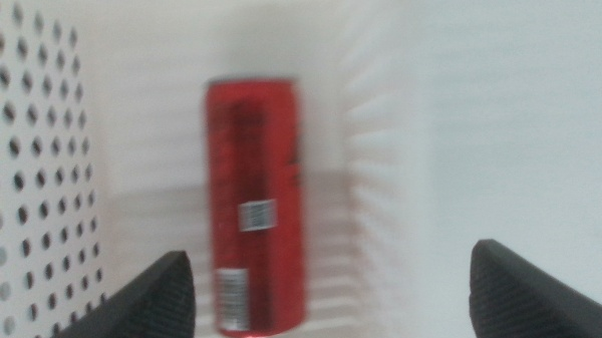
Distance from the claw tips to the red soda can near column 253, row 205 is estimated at 11 centimetres.
